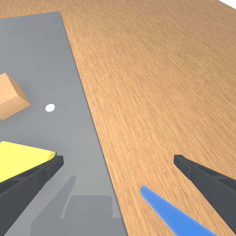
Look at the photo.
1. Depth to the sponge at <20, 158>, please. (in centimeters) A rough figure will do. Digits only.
20
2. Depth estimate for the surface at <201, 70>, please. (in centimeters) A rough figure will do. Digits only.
165
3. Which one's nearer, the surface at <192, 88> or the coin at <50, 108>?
coin at <50, 108>
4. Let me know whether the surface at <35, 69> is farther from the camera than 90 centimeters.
No.
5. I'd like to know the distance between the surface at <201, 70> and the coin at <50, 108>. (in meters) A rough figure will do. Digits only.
2.20
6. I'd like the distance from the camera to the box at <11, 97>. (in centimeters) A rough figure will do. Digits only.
24
